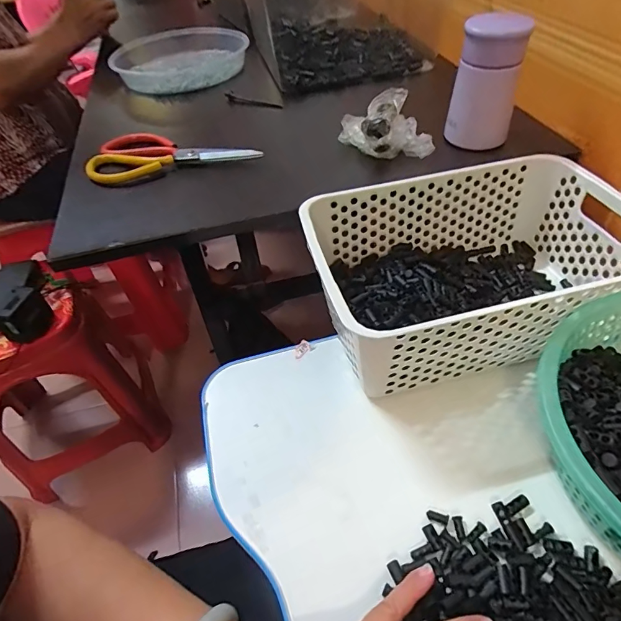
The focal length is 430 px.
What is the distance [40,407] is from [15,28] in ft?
3.145

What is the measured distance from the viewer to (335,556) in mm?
323

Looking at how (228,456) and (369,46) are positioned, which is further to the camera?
(369,46)

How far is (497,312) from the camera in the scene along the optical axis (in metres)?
0.333

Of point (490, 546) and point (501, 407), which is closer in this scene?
point (490, 546)

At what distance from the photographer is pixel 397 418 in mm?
392

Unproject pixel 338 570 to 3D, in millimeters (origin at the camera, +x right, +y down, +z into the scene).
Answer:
(21, 192, 315)

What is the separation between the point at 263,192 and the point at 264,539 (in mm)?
413

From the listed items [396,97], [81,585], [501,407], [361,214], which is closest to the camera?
[81,585]

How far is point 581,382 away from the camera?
0.322m

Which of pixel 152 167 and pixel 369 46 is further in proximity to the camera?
pixel 369 46

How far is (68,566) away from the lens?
0.978 ft

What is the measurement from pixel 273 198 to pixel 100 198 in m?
0.220

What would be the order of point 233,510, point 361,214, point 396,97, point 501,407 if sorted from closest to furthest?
point 233,510, point 501,407, point 361,214, point 396,97

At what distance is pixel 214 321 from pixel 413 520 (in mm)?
467

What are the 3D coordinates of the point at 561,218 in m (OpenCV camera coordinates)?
(0.287, -0.105, 0.490)

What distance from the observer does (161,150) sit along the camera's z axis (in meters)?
0.533

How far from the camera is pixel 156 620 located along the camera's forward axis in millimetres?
288

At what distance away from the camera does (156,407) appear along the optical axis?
3.344ft

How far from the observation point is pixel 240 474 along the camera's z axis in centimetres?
37.0

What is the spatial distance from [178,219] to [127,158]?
9.4 centimetres

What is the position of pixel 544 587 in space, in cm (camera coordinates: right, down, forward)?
(15.7, 18.5, 28.7)

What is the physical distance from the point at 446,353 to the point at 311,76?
0.515 meters
